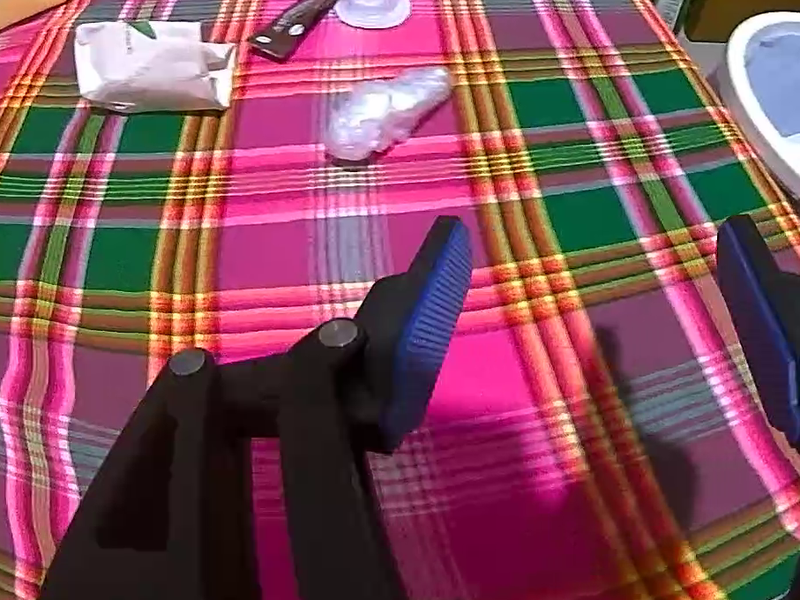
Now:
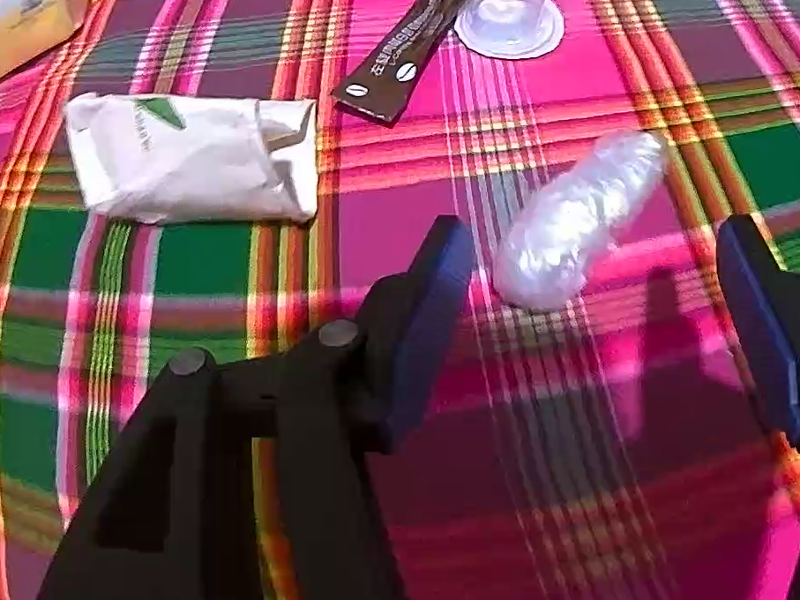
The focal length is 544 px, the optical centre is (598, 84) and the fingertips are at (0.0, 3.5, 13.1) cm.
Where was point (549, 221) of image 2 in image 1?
[356, 104]
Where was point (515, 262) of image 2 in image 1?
[333, 125]
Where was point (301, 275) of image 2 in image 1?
[211, 143]
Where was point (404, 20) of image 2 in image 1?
[301, 0]
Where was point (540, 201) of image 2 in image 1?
[355, 94]
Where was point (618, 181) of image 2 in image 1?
[407, 87]
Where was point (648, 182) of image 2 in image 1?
[433, 94]
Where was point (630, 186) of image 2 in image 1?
[414, 91]
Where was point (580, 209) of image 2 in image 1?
[376, 99]
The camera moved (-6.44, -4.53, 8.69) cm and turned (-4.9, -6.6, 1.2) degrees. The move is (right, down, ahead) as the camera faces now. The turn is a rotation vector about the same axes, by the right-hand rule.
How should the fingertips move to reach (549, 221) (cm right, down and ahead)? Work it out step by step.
In image 1: (356, 104)
Lens distortion: large, but it mostly cancels out here
Corrected for the turn = (356, 104) rotated by (4.9, 6.6, -1.2) degrees = (428, 62)
Shift in y = 62 - 221 = -159 px
Pixels from centre = 62 - 84 = -22 px
Depth = (focal length * move down - pixels from centre * move ahead) / shift = (544 * (-4.53) - (-22) * 8.69) / (-159) = (-2464.32 - (-191.18)) / (-159) = -2273.14 / (-159) = 14.3 cm
Right of the camera = (x - centre x) * depth / focal length = (549 - 598) * 14.3 / 544 = -1.3 cm
Down from the camera = (y - centre y) * depth / focal length = (221 - 84) * 14.3 / 544 = 3.6 cm
Offset = (right, down, depth) - fingertips = (-1.3, 3.6, 14.3) - (0.0, 3.5, 13.1) = (-1.3, 0.1, 1.2) cm
Would closing now pinch that exact spot? maybe
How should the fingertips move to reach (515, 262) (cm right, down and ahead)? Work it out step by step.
In image 1: (333, 125)
Lens distortion: large, but it mostly cancels out here
Corrected for the turn = (333, 125) rotated by (4.9, 6.6, -1.2) degrees = (408, 82)
Shift in y = 82 - 262 = -180 px
Pixels from centre = 82 - 84 = -2 px
Depth = (focal length * move down - pixels from centre * move ahead) / shift = (544 * (-4.53) - (-2) * 8.69) / (-180) = (-2464.32 - (-17.38)) / (-180) = -2446.94 / (-180) = 13.6 cm
Right of the camera: about -2.2 cm
Down from the camera: about 4.7 cm
Offset = (right, down, depth) - fingertips = (-2.2, 4.7, 13.6) - (0.0, 3.5, 13.1) = (-2.2, 1.2, 0.5) cm
Would closing now pinch that exact spot? maybe
